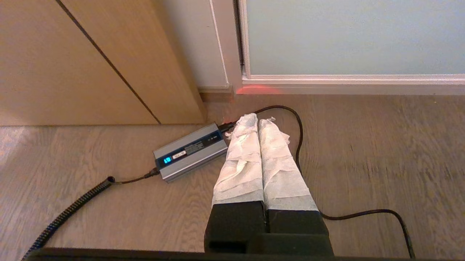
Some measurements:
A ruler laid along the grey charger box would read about 22.4 cm.
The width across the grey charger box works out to 11.2 cm.
